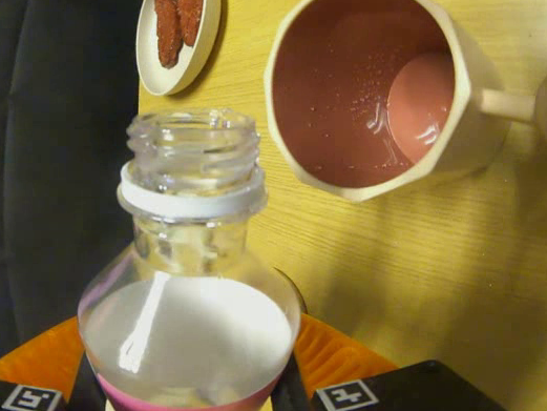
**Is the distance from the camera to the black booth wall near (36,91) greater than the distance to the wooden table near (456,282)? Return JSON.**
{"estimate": true}

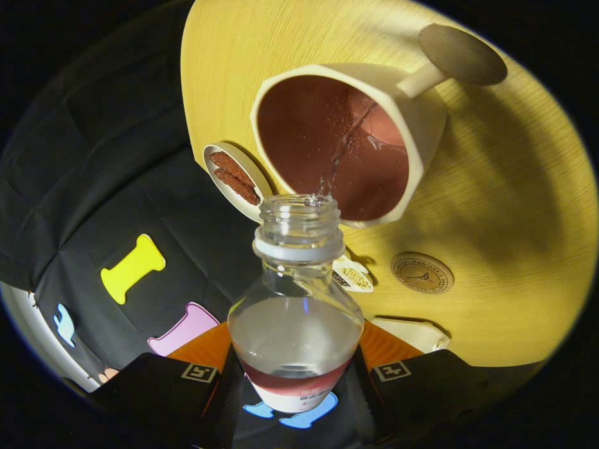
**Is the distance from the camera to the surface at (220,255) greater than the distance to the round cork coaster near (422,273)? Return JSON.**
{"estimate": true}

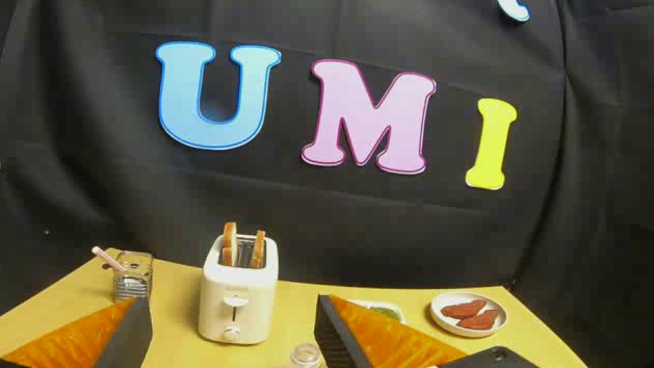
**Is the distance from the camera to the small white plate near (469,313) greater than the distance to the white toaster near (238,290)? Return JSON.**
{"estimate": true}

